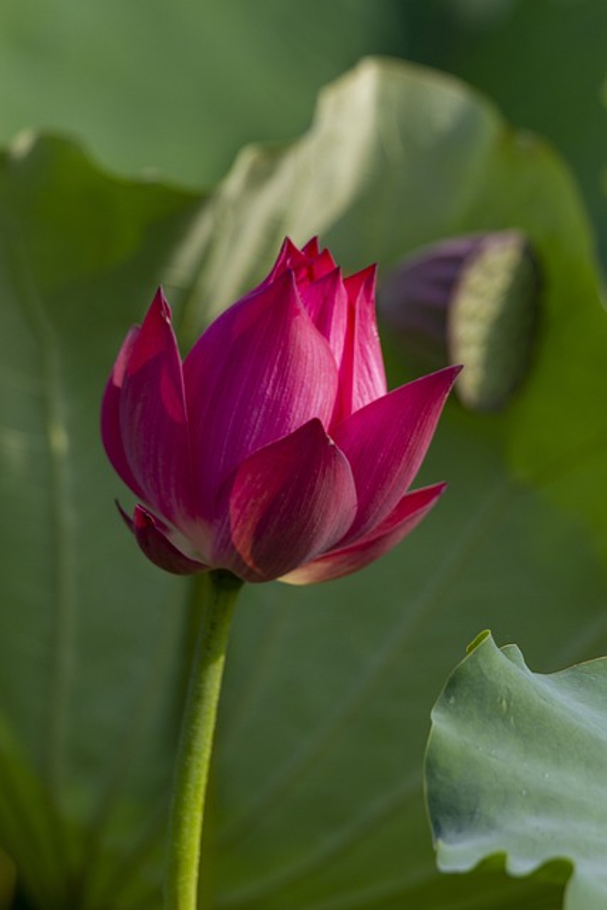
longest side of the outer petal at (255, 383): 9.2 centimetres.
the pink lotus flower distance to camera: 74.8 centimetres.
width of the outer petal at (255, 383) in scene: 5.6 centimetres.
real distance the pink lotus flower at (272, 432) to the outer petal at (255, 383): 1.9 centimetres.
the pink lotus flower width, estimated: 12.8 centimetres.
